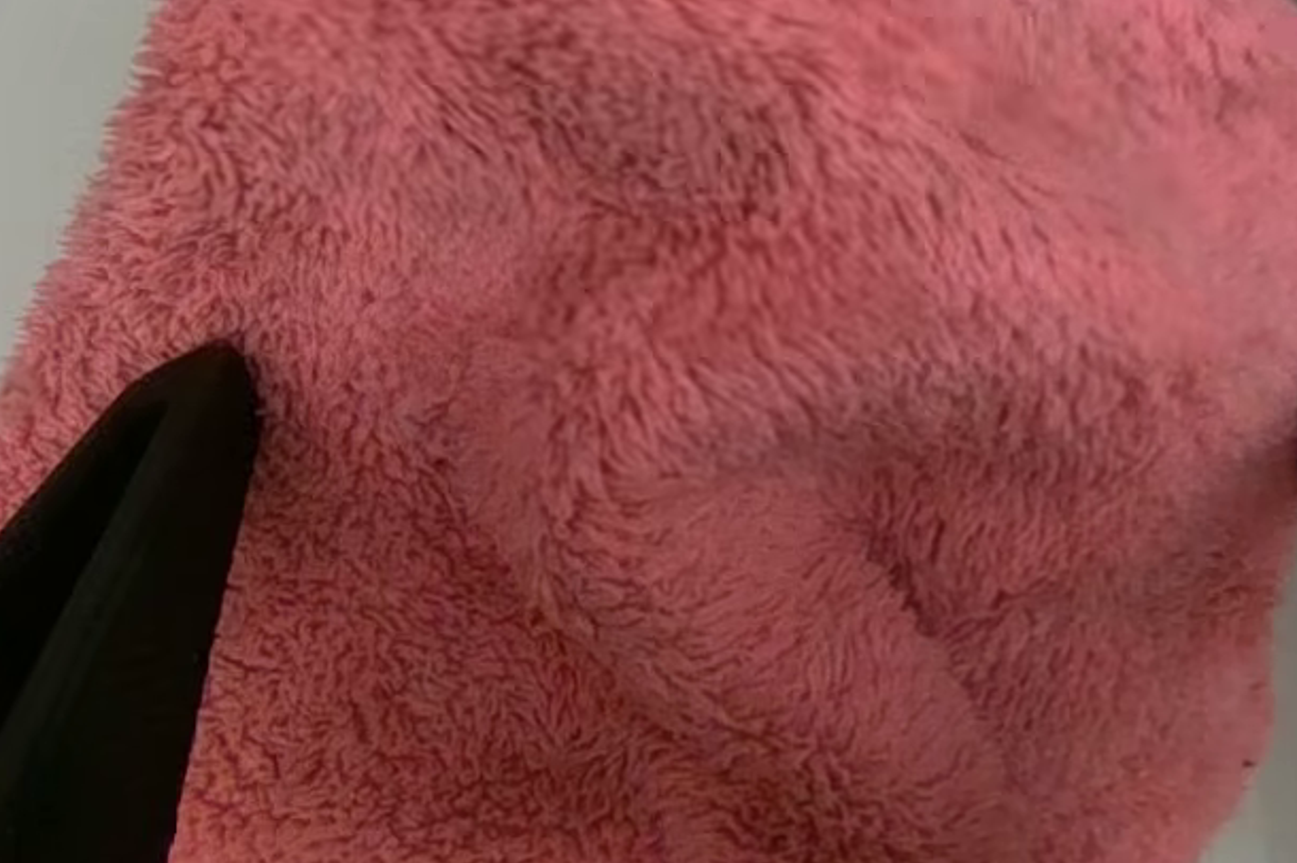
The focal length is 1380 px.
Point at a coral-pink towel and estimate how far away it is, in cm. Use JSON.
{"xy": [732, 141], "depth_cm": 9.4}
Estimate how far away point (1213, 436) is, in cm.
11.1
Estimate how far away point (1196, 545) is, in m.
0.116
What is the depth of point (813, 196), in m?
0.096
